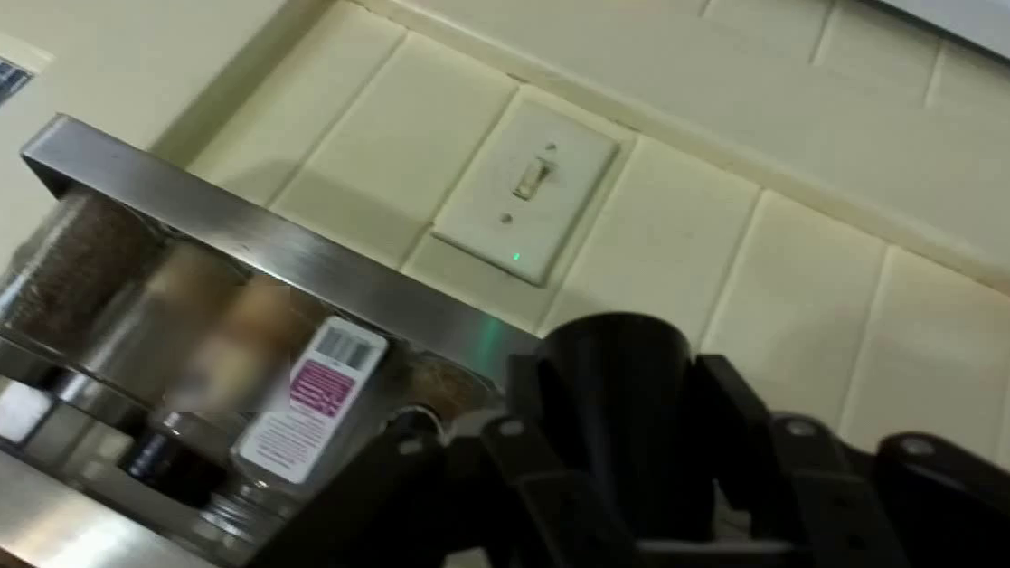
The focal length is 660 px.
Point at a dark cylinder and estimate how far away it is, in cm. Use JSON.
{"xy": [609, 367], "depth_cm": 15.4}
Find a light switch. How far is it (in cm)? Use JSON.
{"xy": [509, 213], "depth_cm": 37.8}
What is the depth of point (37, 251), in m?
0.28
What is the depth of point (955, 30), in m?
0.46
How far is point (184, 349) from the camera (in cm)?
29.3
